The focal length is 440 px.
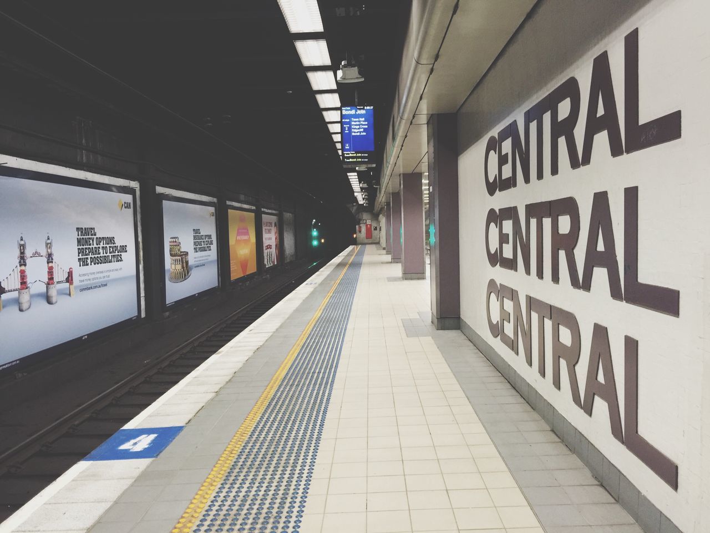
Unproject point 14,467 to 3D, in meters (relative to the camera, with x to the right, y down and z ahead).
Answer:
(-2.92, 1.72, 3.75)

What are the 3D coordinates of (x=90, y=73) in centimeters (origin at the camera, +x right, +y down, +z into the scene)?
(-346, -253, 572)

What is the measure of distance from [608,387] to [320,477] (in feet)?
6.33

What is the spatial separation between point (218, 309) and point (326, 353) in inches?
252

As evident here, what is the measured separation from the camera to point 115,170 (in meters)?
7.30

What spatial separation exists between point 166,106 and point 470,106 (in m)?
5.23

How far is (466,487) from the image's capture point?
279cm

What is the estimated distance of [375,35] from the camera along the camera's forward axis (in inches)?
278

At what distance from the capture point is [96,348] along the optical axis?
6.59m

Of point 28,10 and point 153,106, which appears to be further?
point 153,106

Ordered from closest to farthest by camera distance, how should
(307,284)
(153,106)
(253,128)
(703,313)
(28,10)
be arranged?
1. (703,313)
2. (28,10)
3. (153,106)
4. (253,128)
5. (307,284)

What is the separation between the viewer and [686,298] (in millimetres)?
1975

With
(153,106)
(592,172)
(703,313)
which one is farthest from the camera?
(153,106)

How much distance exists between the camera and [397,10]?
6.16 m

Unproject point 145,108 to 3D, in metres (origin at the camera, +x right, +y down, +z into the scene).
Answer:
(-3.59, -2.70, 7.48)

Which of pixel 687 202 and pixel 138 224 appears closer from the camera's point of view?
pixel 687 202

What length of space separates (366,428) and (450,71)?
3.89 m

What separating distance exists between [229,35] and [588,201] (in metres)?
5.73

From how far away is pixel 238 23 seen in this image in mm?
6047

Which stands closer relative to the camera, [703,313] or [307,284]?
[703,313]

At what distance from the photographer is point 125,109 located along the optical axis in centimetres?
699

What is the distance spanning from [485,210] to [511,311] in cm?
148

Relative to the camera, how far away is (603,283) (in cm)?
271
